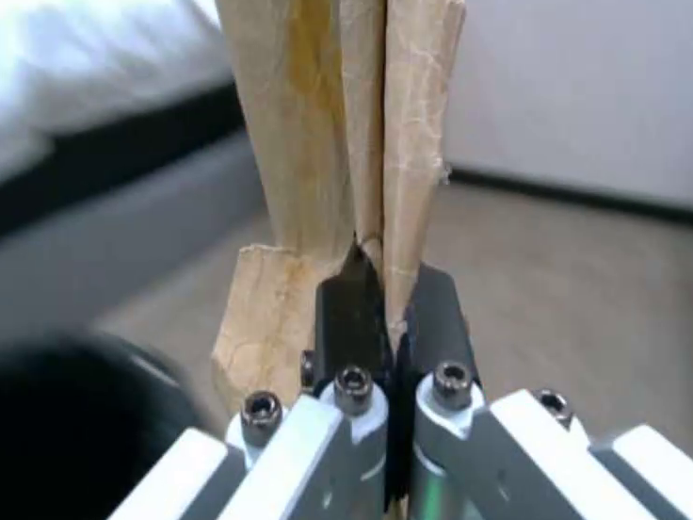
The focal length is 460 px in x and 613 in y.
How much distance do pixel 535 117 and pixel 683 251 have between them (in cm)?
46.1

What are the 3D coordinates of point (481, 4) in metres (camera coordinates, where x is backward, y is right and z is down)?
(-1.370, 0.396, -0.564)

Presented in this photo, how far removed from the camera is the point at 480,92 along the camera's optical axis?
4.706 feet

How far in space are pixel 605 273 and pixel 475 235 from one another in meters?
0.323

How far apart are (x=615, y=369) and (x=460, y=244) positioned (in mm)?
472

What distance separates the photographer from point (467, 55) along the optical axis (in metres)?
1.419

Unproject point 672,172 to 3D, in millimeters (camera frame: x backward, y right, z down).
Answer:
(-1239, 859, -172)

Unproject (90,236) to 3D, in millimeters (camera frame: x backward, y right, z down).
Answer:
(-920, -522, -36)

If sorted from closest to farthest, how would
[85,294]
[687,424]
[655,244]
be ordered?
[687,424] < [85,294] < [655,244]

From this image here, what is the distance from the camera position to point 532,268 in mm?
1153

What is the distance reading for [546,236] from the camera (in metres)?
1.276

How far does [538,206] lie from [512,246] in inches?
10.03

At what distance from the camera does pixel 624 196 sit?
131.8 cm

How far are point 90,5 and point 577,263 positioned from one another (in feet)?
3.802

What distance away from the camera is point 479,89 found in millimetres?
1435

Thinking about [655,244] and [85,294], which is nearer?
[85,294]

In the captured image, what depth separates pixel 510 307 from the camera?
1.026 m

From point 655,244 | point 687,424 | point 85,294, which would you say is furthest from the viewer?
point 655,244

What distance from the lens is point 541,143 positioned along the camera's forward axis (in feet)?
4.531

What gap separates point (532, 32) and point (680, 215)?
21.39 inches

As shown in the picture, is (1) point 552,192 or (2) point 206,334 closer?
(2) point 206,334

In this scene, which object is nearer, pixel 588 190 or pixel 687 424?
pixel 687 424

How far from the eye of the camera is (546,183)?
4.638 ft
